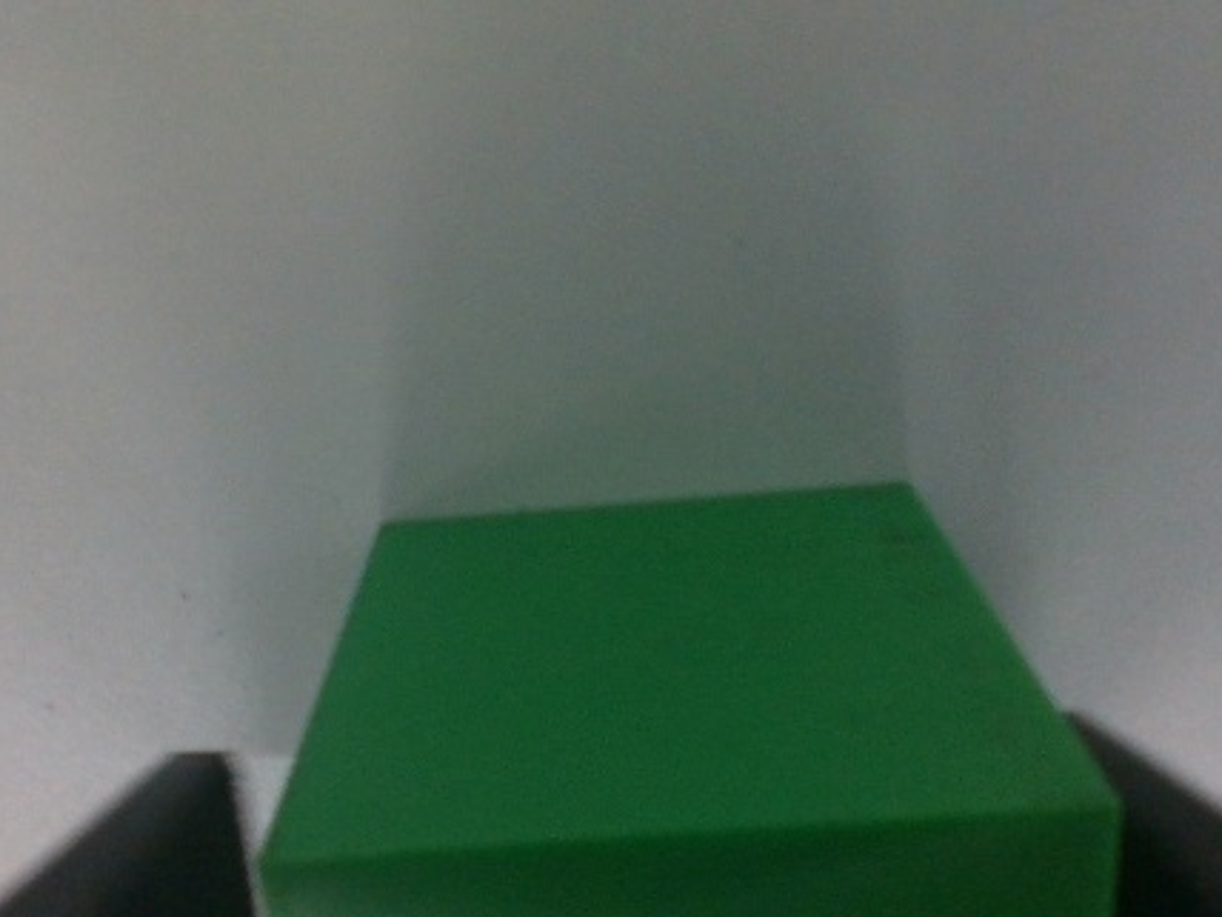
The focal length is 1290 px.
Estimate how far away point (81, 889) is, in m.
0.090
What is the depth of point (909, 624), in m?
0.098
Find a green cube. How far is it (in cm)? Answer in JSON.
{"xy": [680, 718], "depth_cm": 8.7}
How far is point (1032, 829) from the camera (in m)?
0.079
